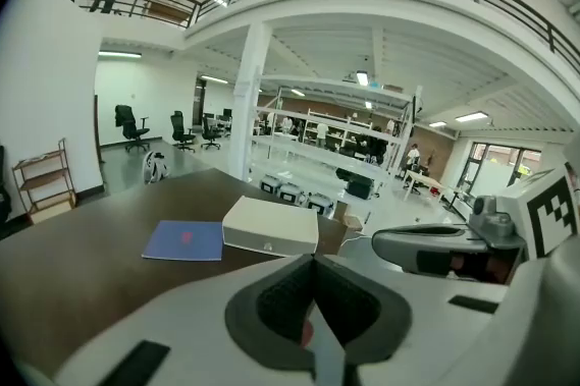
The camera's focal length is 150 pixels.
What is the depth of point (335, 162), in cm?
171.0
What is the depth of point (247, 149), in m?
2.217
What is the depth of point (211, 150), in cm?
426.5
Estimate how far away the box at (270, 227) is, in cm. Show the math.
Actual size: about 25.1 cm
Endpoints: (223, 219), (319, 236)
Apparent size = sqrt((319 - 223)^2 + (236 - 219)^2) = 97 px
Distance from the camera = focal length * actual size / apparent size = 150 * 25.1 / 97 = 38.8 cm
